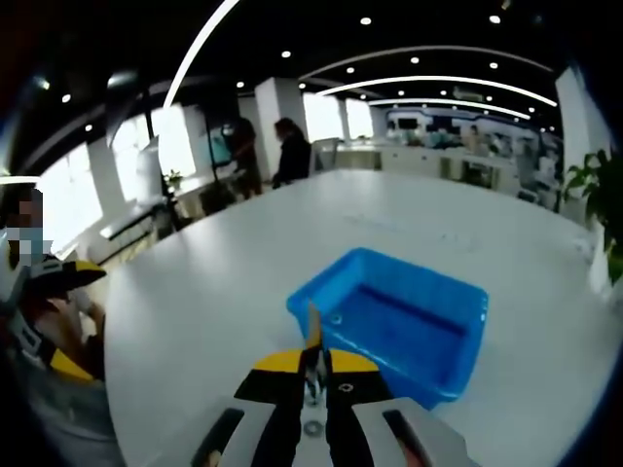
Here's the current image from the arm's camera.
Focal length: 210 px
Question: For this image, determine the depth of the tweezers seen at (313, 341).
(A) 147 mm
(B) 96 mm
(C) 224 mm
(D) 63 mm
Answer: B

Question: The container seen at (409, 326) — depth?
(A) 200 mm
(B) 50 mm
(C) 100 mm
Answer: A

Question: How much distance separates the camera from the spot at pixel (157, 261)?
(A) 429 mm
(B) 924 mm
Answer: A

